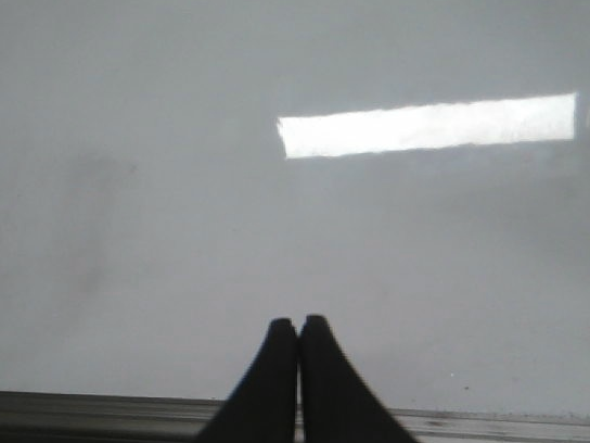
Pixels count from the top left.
Q: Give the 3D distance separating pixel (259, 164) and pixel (579, 388). [cm] Leave out the unit.
A: 20.3
Q: What's the straight distance from pixel (530, 244) over to pixel (129, 11), in cm? Leave out the unit.
A: 30.1
Q: At what distance from the camera does pixel (43, 79) appear, in cm? Leave out the unit.
A: 36.5
Q: Which is closer to the camera if you compare pixel (579, 388) and pixel (199, 440)?
A: pixel (199, 440)
Q: How far apart, point to point, are pixel (199, 440) and pixel (43, 79), in cm? Leave out the unit.
A: 35.7
Q: farther from camera: pixel (129, 11) or pixel (546, 413)?
A: pixel (129, 11)
